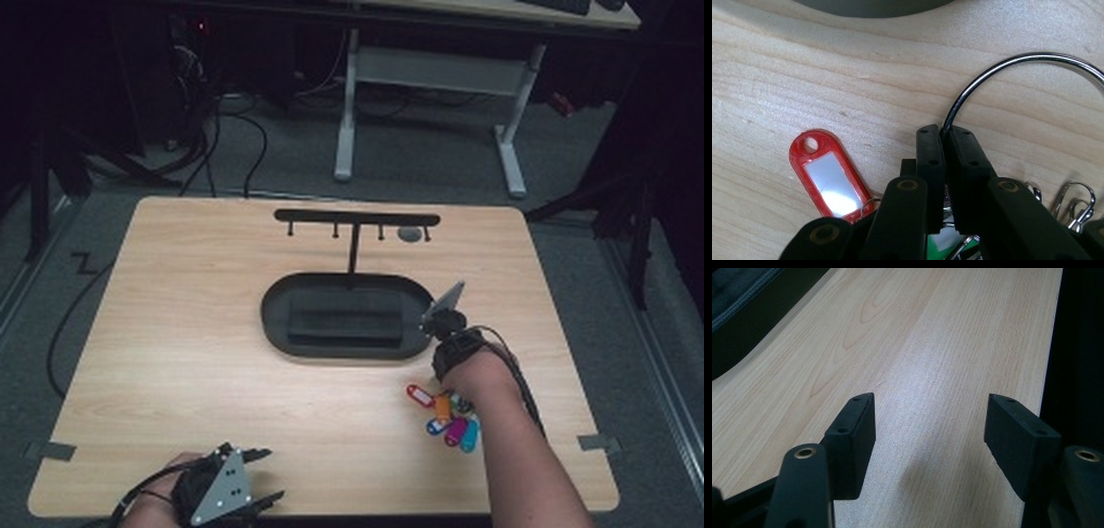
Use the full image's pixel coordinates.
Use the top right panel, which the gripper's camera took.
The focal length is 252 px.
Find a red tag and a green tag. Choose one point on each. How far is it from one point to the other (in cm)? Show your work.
Red tag: pixel (829, 175), depth ~ 10.8 cm
Green tag: pixel (943, 240), depth ~ 9.9 cm
Offset in the image plane ~ 5.4 cm
Depth offset = 10.8 - 9.9 = 0.9 cm
Distance = sqrt(offset in the image plane**2 + depth offset**2) = sqrt(5.4**2 + 0.9**2) = 5.5 cm
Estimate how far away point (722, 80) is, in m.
0.100
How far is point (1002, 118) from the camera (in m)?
0.105
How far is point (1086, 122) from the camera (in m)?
0.106
